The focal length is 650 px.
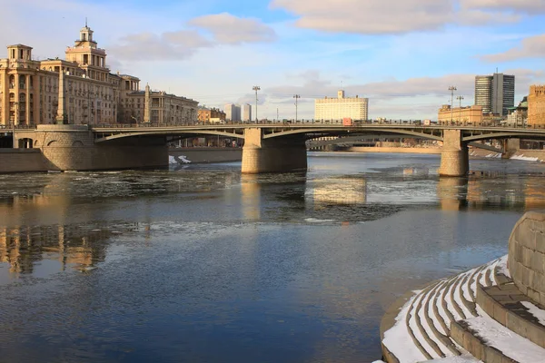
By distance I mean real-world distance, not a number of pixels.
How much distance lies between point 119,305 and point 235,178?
55207 millimetres

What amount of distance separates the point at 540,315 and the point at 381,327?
151 inches

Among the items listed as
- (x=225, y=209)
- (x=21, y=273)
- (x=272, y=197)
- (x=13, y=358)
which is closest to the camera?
(x=13, y=358)

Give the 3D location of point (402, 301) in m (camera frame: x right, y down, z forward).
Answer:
(3.53, 3.26, 17.55)

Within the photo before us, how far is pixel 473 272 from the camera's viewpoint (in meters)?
18.1

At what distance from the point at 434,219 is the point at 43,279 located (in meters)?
22.5

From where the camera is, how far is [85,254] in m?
25.1

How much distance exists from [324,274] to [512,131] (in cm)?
5434

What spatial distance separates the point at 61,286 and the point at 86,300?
81.4 inches

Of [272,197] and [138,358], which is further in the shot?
[272,197]

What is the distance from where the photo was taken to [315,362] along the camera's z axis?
13.6m

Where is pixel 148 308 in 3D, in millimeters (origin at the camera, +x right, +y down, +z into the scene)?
(-3358, 3432, 17547)

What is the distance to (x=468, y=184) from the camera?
62188mm

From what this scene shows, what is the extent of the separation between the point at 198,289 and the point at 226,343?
4.79 m

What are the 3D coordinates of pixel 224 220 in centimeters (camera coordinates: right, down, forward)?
(-262, 217, 3559)

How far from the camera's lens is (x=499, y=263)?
17.7 meters

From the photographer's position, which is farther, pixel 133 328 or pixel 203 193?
pixel 203 193

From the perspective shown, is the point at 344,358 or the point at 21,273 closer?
the point at 344,358

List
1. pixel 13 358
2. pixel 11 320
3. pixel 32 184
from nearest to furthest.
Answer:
1. pixel 13 358
2. pixel 11 320
3. pixel 32 184

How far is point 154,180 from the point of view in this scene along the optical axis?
69000 mm

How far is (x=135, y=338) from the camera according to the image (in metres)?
15.2

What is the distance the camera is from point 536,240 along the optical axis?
1354 cm

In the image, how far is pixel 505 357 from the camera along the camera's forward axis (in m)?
11.3
